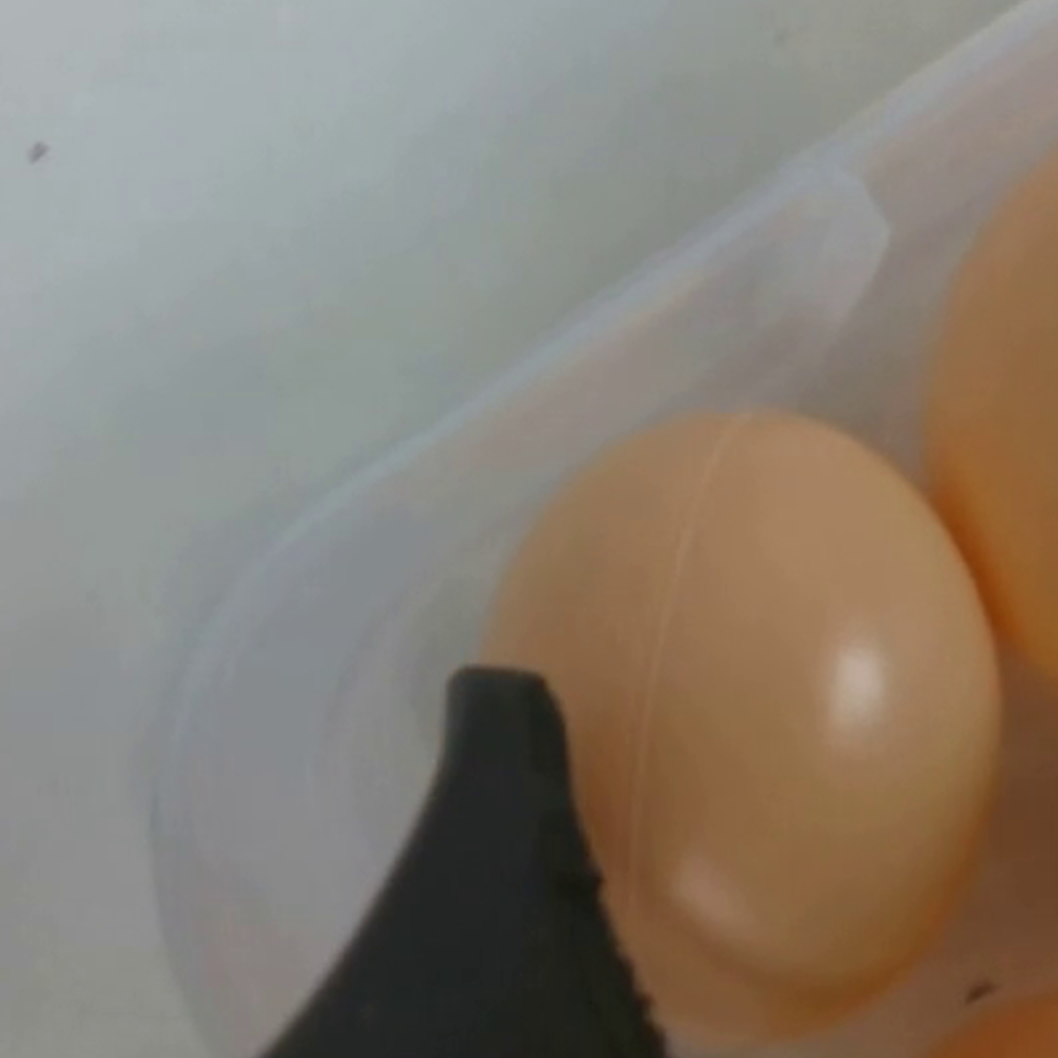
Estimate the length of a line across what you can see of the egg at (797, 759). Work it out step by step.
True size ≈ 4.8 cm
Opposite edges: (636, 438), (902, 969)
Size in pixels = sqrt((902 - 636)^2 + (969 - 438)^2) = 594 px
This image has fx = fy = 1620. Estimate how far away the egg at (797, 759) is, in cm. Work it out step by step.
Depth = focal length * true size / size in pixels = 1620 * 4.8 / 594 = 13.1 cm
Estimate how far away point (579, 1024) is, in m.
0.07
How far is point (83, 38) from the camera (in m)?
0.21
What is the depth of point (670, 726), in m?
0.13
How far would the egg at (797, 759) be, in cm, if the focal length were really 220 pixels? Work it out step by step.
Depth = focal length * true size / size in pixels = 220 * 4.8 / 594 = 1.8 cm
